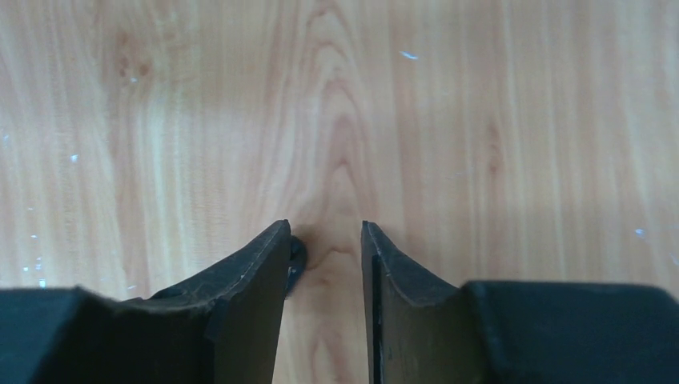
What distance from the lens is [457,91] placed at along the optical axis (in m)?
0.15

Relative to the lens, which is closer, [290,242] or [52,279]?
[290,242]

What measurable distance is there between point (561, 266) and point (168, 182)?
7.41 inches

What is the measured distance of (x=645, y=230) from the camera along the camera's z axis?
0.15 m

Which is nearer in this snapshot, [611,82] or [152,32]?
[611,82]

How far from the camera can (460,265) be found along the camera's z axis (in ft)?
0.51

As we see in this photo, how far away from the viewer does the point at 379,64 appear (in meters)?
0.16

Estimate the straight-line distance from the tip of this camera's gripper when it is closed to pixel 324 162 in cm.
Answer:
3.3

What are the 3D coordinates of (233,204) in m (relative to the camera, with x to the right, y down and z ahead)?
(-0.050, 0.007, 0.167)

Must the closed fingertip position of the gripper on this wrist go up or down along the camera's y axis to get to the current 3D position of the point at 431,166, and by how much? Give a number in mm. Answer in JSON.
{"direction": "up", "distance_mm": 29}

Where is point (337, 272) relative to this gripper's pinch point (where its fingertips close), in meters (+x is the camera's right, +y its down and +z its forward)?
(0.007, 0.021, 0.013)

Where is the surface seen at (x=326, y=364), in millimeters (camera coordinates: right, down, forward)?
(-5, 84, 164)

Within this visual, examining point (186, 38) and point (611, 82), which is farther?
point (186, 38)

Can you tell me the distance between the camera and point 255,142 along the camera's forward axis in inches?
6.47

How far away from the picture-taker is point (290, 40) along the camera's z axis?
0.16 metres

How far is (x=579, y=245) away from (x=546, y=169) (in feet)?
0.12

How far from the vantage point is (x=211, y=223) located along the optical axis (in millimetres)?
168

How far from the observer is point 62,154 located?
176 millimetres

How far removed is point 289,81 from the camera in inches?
6.36

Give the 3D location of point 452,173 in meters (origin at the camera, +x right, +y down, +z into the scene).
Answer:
(0.053, -0.008, 0.155)

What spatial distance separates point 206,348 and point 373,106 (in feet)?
0.41

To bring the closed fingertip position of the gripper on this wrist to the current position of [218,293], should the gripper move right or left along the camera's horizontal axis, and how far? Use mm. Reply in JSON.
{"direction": "left", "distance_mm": 20}

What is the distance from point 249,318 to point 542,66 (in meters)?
0.15

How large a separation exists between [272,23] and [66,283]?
0.558ft

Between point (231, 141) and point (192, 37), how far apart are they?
5.4 centimetres
